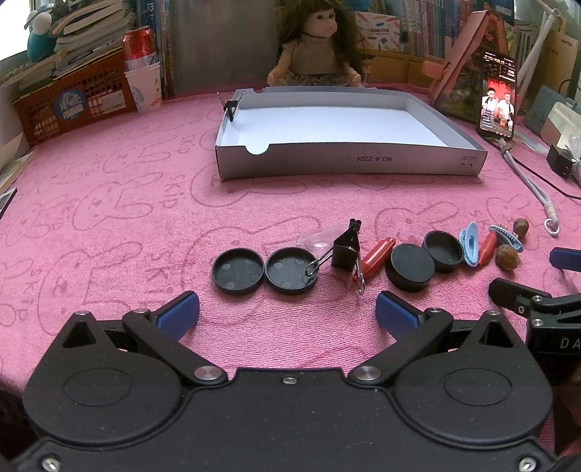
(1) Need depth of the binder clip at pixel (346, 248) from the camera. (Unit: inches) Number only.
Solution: 6
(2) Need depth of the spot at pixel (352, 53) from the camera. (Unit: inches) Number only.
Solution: 18
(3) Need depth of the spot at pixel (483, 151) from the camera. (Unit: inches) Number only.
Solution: 10
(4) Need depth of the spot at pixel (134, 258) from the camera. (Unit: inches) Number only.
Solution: 7
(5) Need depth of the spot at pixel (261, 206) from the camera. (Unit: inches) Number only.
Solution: 9
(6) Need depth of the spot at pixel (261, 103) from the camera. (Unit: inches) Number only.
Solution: 16
